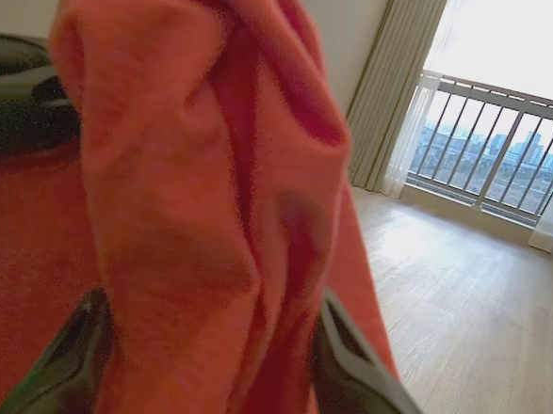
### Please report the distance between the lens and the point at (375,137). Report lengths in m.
About 3.78 m.

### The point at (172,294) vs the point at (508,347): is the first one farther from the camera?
No.

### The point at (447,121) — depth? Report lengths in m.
About 3.75 m.

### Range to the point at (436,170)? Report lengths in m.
About 3.81 m.

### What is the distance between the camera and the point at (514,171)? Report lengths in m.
About 3.62 m.

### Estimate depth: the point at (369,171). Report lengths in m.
About 3.82 m.

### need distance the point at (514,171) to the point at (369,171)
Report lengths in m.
About 0.98 m.

